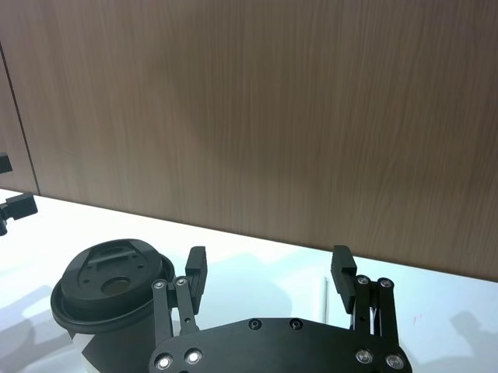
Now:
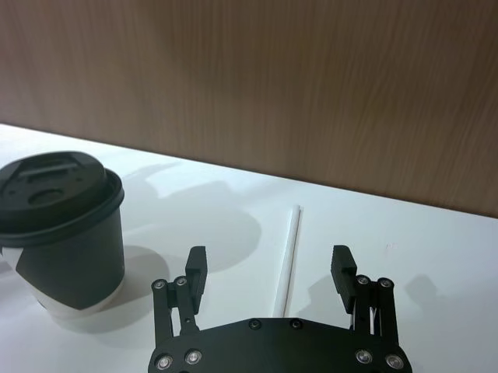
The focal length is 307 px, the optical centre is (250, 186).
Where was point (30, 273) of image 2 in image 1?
[96, 355]
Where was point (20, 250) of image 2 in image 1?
[91, 336]
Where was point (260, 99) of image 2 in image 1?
[284, 177]
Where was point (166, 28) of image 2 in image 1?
[200, 119]
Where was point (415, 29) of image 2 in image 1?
[420, 119]
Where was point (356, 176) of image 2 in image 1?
[377, 246]
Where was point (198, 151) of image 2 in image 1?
[226, 223]
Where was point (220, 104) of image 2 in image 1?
[247, 181]
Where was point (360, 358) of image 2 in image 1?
on the gripper
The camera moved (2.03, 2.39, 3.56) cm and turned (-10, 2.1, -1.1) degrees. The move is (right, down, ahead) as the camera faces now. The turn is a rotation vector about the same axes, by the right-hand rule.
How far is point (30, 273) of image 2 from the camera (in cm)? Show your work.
Same point in image 1: (96, 355)
Lens distortion: small
Without the rotation = (96, 355) rotated by (10, -2.1, 1.1) degrees = (91, 290)
Disparity in x = 91 - 30 = 61 px
Pixels from centre = 91 - 250 = -159 px
Depth = (focal length * move right - pixels from centre * move ahead) / disparity = (307 * 2.03 - (-159) * 3.56) / 61 = (623.21 - (-566.04)) / 61 = 1189.25 / 61 = 19.5 cm
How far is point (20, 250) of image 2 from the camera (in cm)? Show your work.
Same point in image 1: (91, 336)
Lens distortion: small
Without the rotation = (91, 336) rotated by (10, -2.1, 1.1) degrees = (85, 273)
Disparity in x = 85 - 20 = 65 px
Pixels from centre = 85 - 250 = -165 px
Depth = (focal length * move right - pixels from centre * move ahead) / disparity = (307 * 2.03 - (-165) * 3.56) / 65 = (623.21 - (-587.4)) / 65 = 1210.61 / 65 = 18.6 cm
